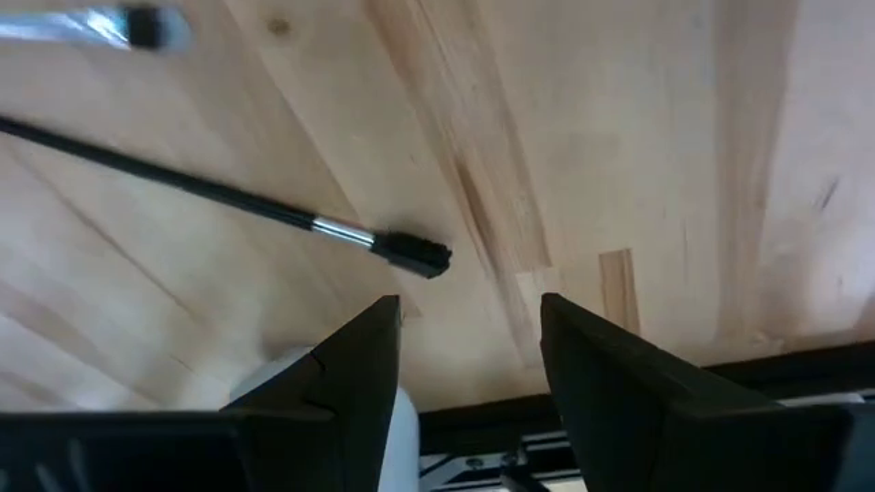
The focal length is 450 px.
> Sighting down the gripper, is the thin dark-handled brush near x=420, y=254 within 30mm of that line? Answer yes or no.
yes
